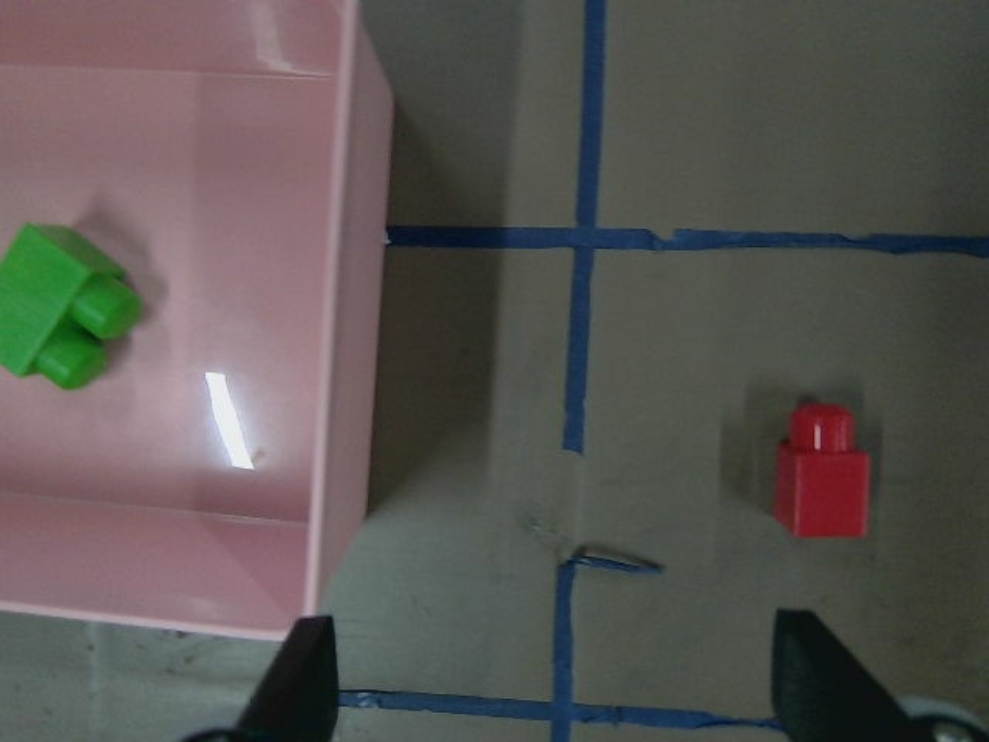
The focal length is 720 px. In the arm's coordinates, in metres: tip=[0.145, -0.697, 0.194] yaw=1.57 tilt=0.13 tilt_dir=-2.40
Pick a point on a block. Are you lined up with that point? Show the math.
Block: at (67, 300)
Going straight down, the gripper lands at: (558, 480)
Error right in the image ≈ -0.221 m
Error up in the image ≈ 0.091 m
Image right, in the arm's axes = (cos(yaw), sin(yaw)) = (cos(1.57), sin(1.57)) = (0.001, 1.000)
Image up, in the arm's axes = (-sin(yaw), cos(yaw)) = (-1.000, 0.001)
Move = error right · image right + error up · image up = -0.221 · (0.001, 1.000) + 0.091 · (-1.000, 0.001) = (-0.091, -0.221) m
New position = tip + move = (0.145, -0.697) + (-0.091, -0.221) = (0.054, -0.918) m
Distance to move = √((-0.091)² + (-0.221)²) = 0.239 m
Lined up (within 0.02 m)? 0.239 ≥ 0.02, so no
